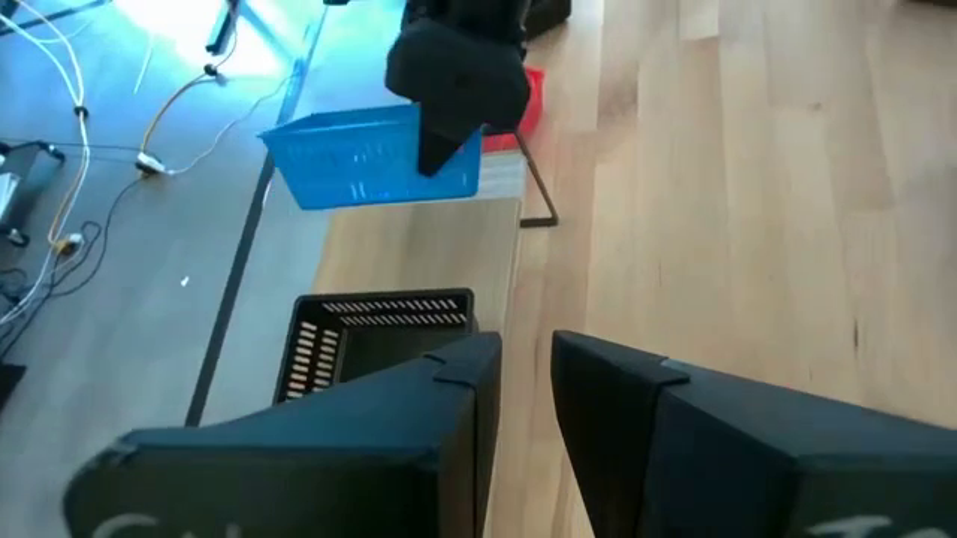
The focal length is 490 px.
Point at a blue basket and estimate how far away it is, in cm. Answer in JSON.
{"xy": [382, 157], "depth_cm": 33.5}
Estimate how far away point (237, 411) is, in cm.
149.1
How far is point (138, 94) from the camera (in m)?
2.40
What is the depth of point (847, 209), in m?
0.47
